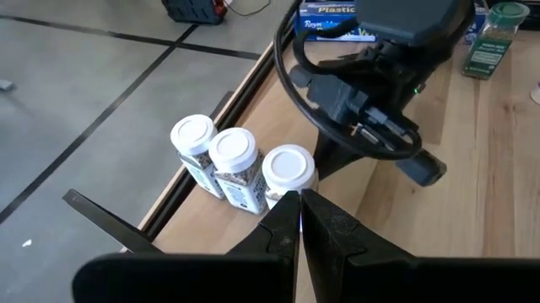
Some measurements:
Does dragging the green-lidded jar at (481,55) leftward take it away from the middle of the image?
No

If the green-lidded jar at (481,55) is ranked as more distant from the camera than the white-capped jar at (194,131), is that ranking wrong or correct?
Correct

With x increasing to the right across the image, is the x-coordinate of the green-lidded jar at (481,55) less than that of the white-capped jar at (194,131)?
No

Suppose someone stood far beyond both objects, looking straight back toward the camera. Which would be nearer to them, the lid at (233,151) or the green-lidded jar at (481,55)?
The green-lidded jar

